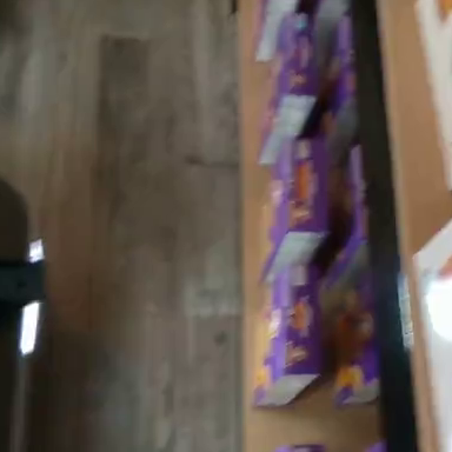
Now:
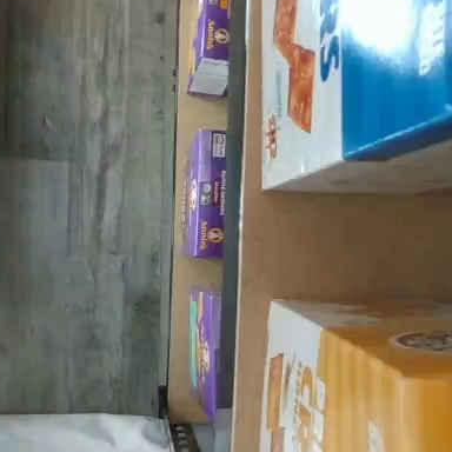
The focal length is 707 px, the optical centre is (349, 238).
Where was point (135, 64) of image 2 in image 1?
[200, 385]
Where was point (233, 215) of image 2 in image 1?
out of view
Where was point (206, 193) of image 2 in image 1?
out of view
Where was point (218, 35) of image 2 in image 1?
[295, 356]
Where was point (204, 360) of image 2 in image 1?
out of view
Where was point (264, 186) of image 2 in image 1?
out of view
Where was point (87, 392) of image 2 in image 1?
out of view
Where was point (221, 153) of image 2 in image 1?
out of view
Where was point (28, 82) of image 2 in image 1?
[99, 416]
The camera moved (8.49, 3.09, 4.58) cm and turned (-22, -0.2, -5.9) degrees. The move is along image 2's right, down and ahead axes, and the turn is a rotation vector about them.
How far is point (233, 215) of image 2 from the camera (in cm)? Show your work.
In image 1: out of view, so can't triangulate
Depth by eye ≈ 36.7 cm
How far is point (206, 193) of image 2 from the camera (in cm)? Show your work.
In image 1: out of view, so can't triangulate
Depth by eye ≈ 76.3 cm
